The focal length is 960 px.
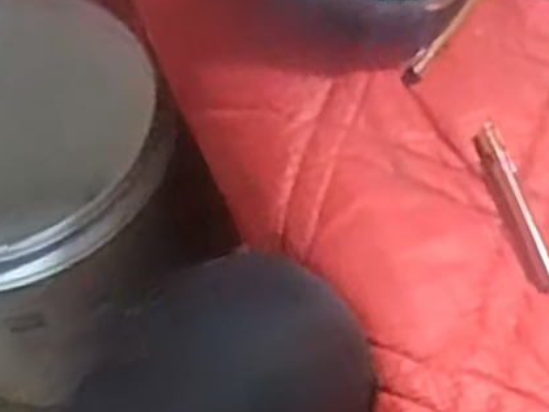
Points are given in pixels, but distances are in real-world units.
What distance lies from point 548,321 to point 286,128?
162 millimetres

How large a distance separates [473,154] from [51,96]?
580mm

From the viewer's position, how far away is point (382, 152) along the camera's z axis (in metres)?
0.471

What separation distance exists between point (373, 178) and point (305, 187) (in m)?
0.033

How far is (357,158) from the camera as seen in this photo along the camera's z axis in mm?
470

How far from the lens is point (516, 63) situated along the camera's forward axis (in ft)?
1.643

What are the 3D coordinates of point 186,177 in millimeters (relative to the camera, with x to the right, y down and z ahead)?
(-59, -19, 664)

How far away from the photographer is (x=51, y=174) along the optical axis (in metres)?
1.032

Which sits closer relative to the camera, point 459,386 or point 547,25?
point 459,386

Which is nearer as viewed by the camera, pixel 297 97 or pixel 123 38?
pixel 297 97

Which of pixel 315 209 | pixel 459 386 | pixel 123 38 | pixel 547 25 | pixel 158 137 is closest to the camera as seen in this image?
pixel 459 386

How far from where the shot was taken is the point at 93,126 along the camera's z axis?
3.235 feet

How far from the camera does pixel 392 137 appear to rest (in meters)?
0.474

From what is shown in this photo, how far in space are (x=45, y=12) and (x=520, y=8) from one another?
48.0 centimetres

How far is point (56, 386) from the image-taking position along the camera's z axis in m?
0.884

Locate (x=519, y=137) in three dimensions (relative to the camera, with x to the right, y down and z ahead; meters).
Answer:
(0.122, -0.034, 0.468)

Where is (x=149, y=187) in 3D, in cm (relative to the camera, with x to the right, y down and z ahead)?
(-8.4, -1.2, 67.2)

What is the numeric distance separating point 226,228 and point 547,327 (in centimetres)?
32.8

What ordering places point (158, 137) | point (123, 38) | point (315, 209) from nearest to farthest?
point (315, 209)
point (158, 137)
point (123, 38)

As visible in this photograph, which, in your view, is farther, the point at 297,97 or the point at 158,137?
the point at 158,137

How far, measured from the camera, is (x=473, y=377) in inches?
15.65

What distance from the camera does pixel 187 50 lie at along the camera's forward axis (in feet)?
1.802

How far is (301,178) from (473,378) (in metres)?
0.131
